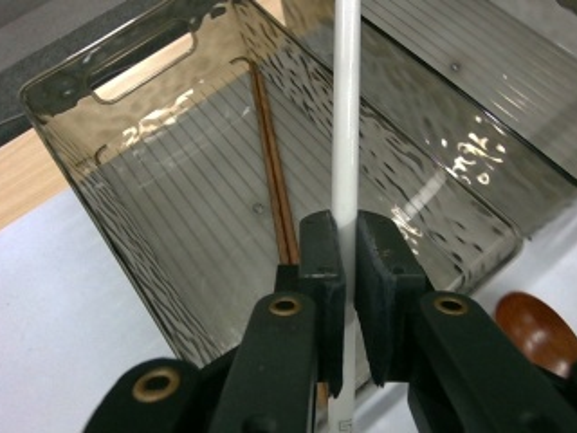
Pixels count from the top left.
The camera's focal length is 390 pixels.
20 centimeters: is the point at (91, 116) farther than that from the camera?
Options: Yes | No
Answer: Yes
What depth would a depth sensor at the camera report for the point at (330, 55)?
Options: 56.5 centimeters | 30.6 centimeters
Answer: 30.6 centimeters
Compare the point at (114, 224) with the point at (136, 53): which one is closer to the camera?
Options: the point at (114, 224) | the point at (136, 53)
Answer: the point at (114, 224)
Give the depth of the point at (271, 267) relative to the camera.
Options: 16.0 centimeters | 25.8 centimeters
Answer: 25.8 centimeters
